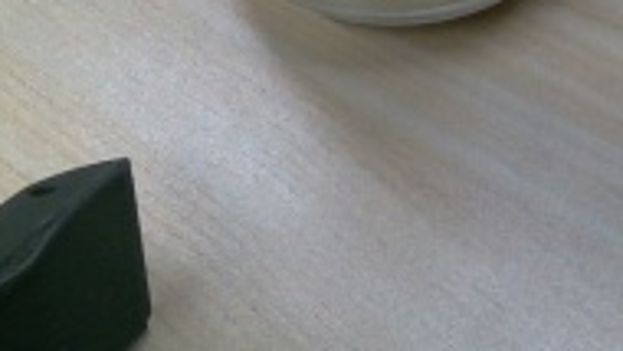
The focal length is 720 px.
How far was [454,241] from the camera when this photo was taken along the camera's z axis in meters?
0.139

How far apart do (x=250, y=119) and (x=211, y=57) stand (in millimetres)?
19

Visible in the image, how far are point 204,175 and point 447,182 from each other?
5.0 cm

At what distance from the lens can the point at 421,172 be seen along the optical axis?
14.7cm

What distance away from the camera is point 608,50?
15.3cm

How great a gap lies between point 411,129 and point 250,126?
0.034m

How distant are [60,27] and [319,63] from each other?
60 millimetres

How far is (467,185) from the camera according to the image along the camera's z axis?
14.4cm

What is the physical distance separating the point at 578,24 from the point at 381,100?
1.96 inches

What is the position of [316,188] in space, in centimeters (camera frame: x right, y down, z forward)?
(0.2, 0.3, 14.8)

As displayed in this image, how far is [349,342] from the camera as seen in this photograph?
134 mm

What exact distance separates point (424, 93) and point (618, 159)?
44 millimetres

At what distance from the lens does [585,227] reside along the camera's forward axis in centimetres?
13.7

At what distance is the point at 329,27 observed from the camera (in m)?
0.166

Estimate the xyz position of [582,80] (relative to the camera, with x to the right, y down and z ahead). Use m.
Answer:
(0.060, -0.021, 0.151)

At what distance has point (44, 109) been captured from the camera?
16.3cm

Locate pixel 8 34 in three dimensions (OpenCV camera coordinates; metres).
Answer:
(-0.068, -0.032, 0.173)

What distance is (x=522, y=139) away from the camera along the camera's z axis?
147mm
